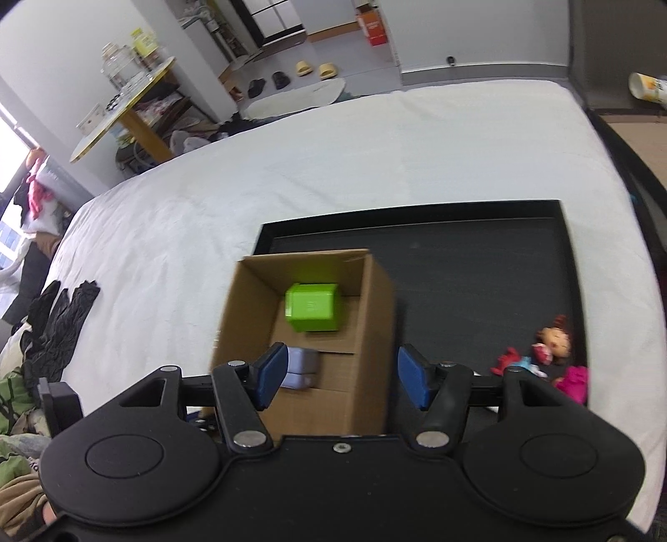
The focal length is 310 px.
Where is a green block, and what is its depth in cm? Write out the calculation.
Pixel: (311, 305)
Edge pixels: (313, 284), (313, 331)
Size in pixels = 331 - 284 = 47 px
Real size ~ 5.2 cm
Distance from the camera = focal length * real size / size in pixels = 310 * 5.2 / 47 = 34.3 cm
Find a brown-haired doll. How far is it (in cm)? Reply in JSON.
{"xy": [554, 345], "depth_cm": 24.9}
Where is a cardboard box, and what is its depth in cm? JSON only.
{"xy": [253, 292], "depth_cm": 35.0}
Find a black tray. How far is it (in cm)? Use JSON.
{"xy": [480, 275], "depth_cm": 33.4}
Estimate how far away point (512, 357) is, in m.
0.28
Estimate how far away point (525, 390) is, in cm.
7.6
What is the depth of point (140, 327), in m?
0.52
